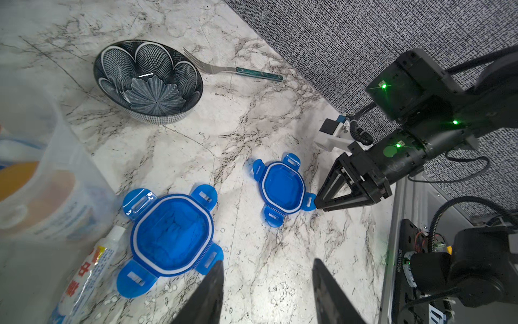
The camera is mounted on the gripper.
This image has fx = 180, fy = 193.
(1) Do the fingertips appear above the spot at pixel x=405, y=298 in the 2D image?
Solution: yes
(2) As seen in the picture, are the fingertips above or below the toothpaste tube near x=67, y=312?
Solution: above
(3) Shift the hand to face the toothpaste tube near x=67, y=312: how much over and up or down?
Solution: 16.4 centimetres to the left, then 8.2 centimetres down
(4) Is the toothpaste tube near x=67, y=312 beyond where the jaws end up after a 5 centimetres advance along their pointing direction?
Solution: no
